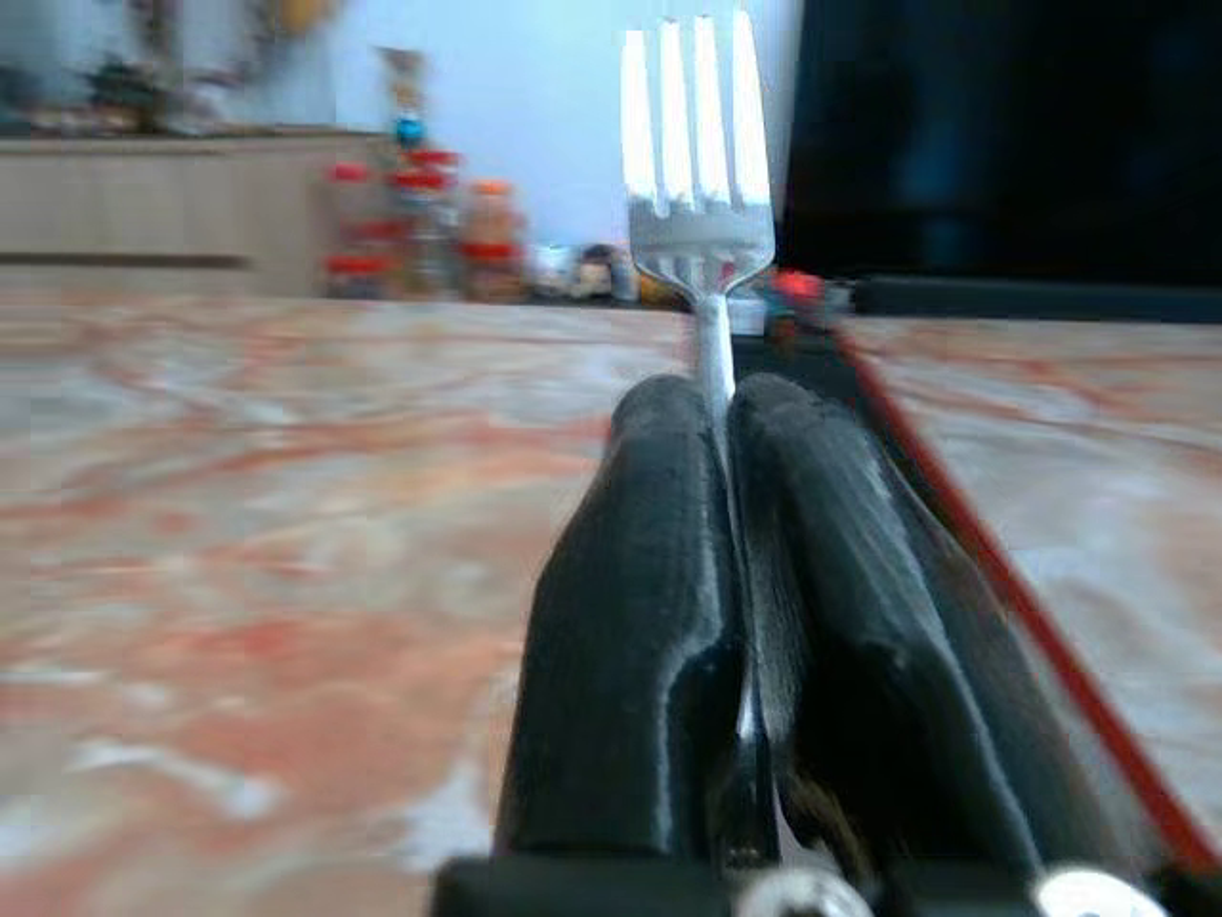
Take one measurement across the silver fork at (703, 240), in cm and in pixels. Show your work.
Real size ~ 2.3 cm
Opposite edges: (631, 247), (771, 234)
Size in the image = sqrt((771 - 631)**2 + (247 - 234)**2) = 141 px
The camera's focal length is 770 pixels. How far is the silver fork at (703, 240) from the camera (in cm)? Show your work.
Distance = focal length * real size / size in the image = 770 * 2.3 / 141 = 12.6 cm
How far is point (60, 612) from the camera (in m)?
0.301
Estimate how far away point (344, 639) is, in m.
0.288
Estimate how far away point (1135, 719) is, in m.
0.260
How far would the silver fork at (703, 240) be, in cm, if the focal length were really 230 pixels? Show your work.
Distance = focal length * real size / size in the image = 230 * 2.3 / 141 = 3.8 cm
